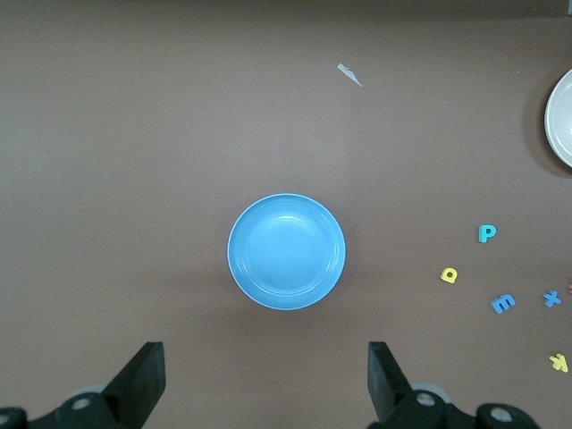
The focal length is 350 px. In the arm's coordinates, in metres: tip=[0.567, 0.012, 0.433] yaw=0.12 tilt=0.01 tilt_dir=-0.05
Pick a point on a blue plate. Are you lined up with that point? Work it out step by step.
Blue plate: pixel (287, 245)
Where the gripper would land: (280, 232)
Error right in the picture ≈ 0.011 m
Error up in the picture ≈ -0.023 m
Picture right, in the arm's axes = (cos(yaw), sin(yaw)) = (cos(0.12), sin(0.12)) = (0.993, 0.120)
Picture up, in the arm's axes = (-sin(yaw), cos(yaw)) = (-0.120, 0.993)
Move = error right × picture right + error up × picture up = 0.011 × (0.993, 0.120) + (-0.023) × (-0.120, 0.993) = (0.014, -0.022) m
New position = tip + move = (0.567, 0.012) + (0.014, -0.022) = (0.581, -0.010) m
Distance to move = √(0.014² + (-0.022)²) = 0.026 m
Lined up (within 0.02 m)? 0.026 ≥ 0.02, so no
